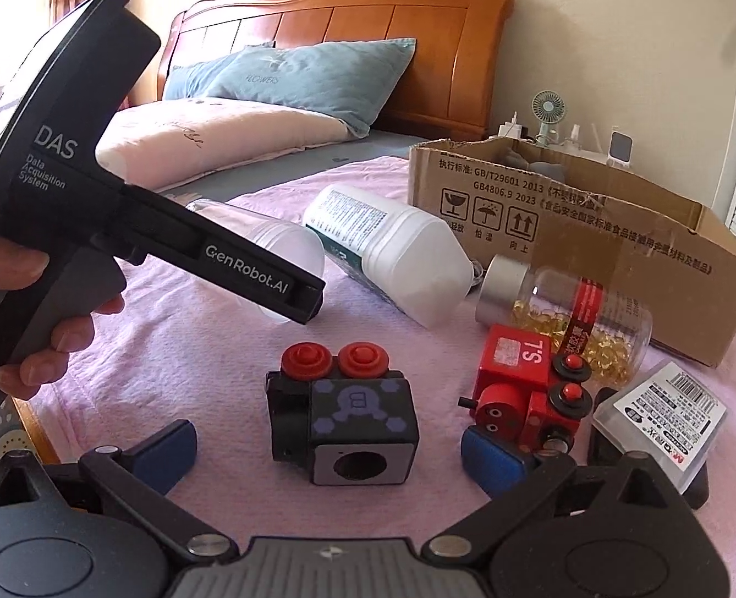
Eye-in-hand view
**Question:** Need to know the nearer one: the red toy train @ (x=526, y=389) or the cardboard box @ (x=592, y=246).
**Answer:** red toy train

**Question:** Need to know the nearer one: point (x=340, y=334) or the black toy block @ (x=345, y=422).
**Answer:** black toy block @ (x=345, y=422)

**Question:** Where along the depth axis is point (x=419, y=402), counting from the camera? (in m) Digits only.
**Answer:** 0.172

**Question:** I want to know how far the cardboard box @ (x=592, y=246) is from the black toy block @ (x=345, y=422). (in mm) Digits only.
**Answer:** 194

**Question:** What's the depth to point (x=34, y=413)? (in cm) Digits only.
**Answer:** 13.7

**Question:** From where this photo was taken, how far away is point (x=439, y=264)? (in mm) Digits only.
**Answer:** 199

